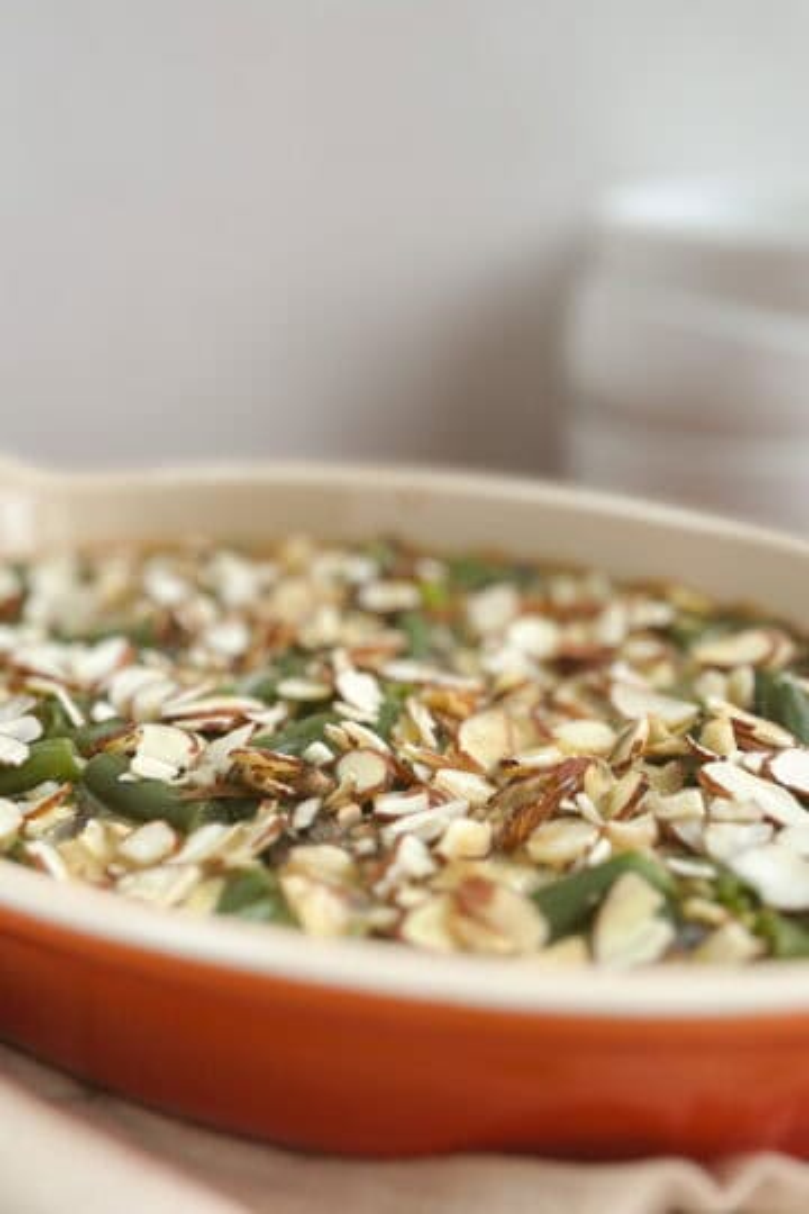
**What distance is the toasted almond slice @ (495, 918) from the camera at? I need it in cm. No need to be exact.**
49 centimeters

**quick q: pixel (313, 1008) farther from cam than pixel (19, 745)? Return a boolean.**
false

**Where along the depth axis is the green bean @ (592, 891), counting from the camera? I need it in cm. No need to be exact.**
50 centimeters

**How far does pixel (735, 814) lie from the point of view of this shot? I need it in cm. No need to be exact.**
53 centimeters

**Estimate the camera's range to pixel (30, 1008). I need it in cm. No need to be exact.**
51 centimeters

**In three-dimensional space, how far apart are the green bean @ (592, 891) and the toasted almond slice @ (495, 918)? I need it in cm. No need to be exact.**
2 centimeters

